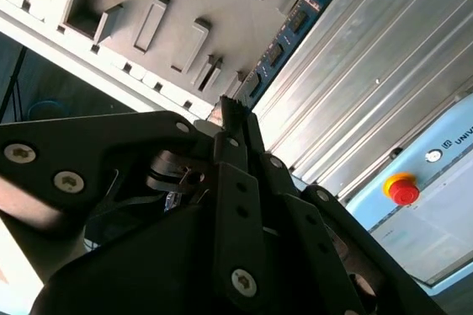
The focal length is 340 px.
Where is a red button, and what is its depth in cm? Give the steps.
Position in the image: (405, 193)
Edges: (395, 181), (412, 203)
Size in pixels = √((412 − 395)² + (203 − 181)²) = 28 px
Physical size ≈ 3.0 cm
Distance from the camera = focal length × physical size / size in pixels = 340 × 3.0 / 28 = 36.4 cm
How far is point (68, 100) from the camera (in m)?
1.267
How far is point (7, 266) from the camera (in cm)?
7.5
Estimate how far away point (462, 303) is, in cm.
179.2
